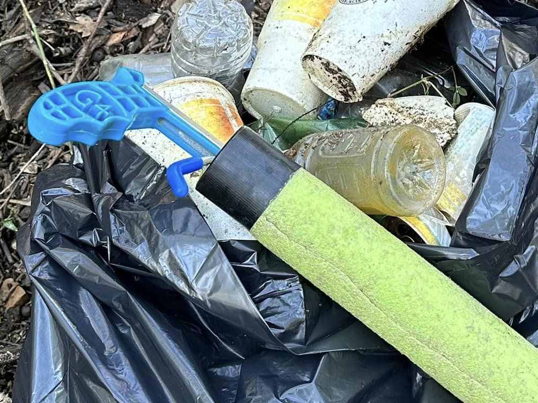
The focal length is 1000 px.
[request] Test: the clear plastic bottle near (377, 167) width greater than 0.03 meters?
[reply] yes
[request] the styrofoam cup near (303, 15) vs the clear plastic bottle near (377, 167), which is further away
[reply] the styrofoam cup
